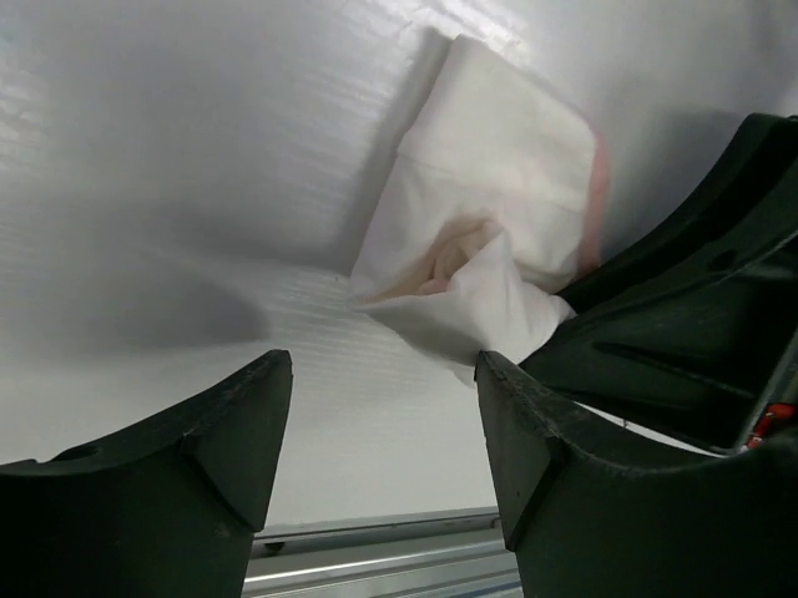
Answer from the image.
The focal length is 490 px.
Prompt: What's the remaining forward stroke to the pink underwear at (499, 212)?
(a) 3.5 inches (b) 1.7 inches
Response: (b)

Prompt: need to line the fingers up with the pink underwear at (499, 212), which way, left or right?
(a) left (b) right
Response: (b)

